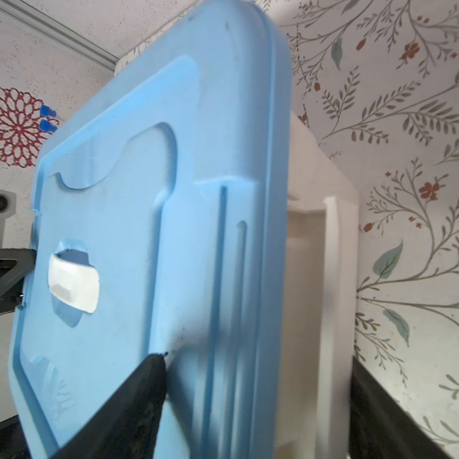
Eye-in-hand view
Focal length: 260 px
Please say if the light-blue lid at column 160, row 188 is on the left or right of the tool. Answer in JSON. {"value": "left"}
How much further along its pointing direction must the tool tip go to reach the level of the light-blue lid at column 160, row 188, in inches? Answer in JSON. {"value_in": 1.5}
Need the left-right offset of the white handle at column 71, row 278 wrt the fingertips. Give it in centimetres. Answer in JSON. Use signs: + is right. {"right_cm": -11.4}
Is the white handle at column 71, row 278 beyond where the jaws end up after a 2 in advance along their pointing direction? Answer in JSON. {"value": true}
